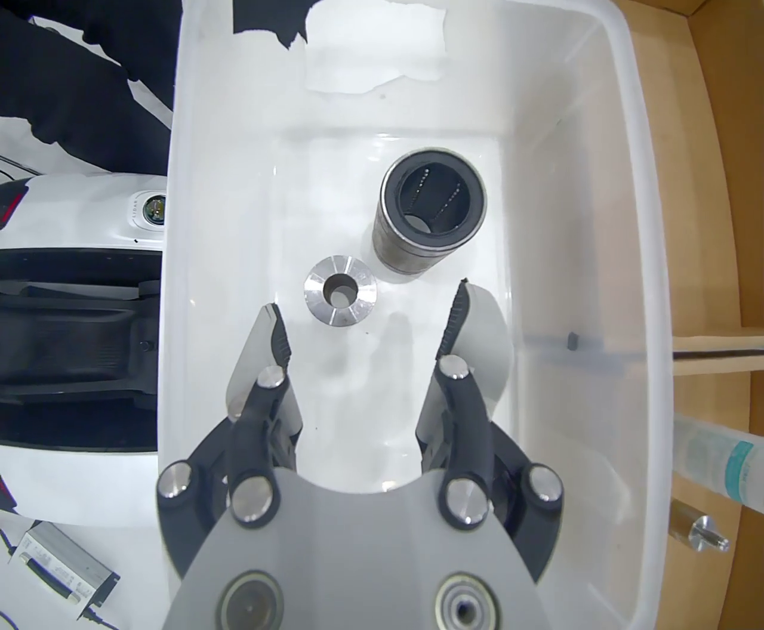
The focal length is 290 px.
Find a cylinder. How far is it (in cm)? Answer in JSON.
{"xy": [431, 209], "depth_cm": 17.6}
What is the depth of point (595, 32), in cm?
12.0
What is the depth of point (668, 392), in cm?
10.4
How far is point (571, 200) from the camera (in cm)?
14.7
